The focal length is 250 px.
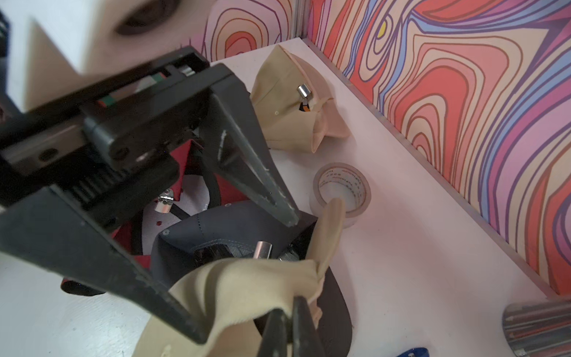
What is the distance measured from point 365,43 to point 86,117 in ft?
1.945

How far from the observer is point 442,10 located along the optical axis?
0.397 metres

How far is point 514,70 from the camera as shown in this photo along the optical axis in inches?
13.72

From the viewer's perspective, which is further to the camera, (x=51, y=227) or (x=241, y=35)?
(x=241, y=35)

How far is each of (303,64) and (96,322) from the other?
1.708ft

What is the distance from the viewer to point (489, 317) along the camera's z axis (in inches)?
14.47

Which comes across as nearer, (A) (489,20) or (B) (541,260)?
(A) (489,20)

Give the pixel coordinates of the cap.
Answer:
(227,286)

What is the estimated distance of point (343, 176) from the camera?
45.3 centimetres

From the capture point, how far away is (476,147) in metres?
0.436

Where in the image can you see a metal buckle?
(262, 249)

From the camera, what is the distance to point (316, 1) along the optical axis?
25.17 inches

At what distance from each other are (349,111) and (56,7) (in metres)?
0.560

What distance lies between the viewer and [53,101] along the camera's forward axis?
0.098 m

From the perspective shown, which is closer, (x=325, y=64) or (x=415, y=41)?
(x=415, y=41)

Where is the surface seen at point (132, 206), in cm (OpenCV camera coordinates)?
(-8.1, 1.4, 13.4)

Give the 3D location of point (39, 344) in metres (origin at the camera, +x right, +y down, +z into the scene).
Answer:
(-0.311, 0.195, 0.326)

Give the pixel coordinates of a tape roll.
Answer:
(341, 188)

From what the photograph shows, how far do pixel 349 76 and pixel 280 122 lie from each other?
32.6cm

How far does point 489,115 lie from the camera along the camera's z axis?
1.307ft
